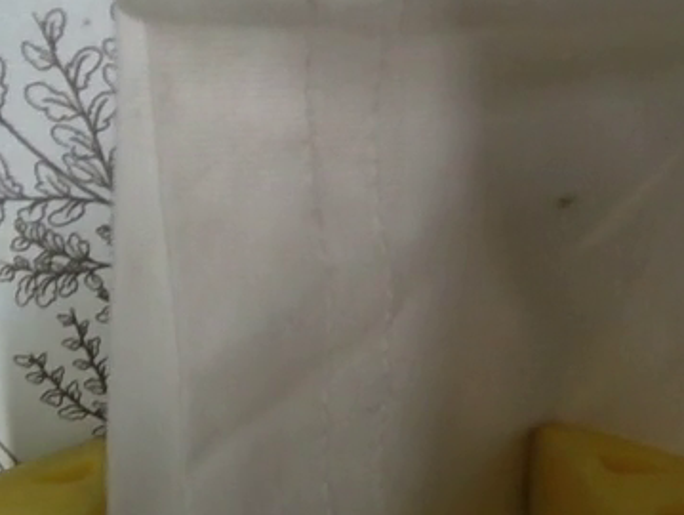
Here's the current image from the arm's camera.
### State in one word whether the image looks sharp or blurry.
Blurry

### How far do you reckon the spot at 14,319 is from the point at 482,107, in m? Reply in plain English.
My estimate is 0.059 m.

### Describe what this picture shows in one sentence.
A close-up of pale, creased fabric with two lines of stitching, beside a white surface printed with dark leafy branches, with yellow gripper fingers at the bottom corners.

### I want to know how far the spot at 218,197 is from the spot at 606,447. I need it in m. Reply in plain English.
Close to 0.052 m.

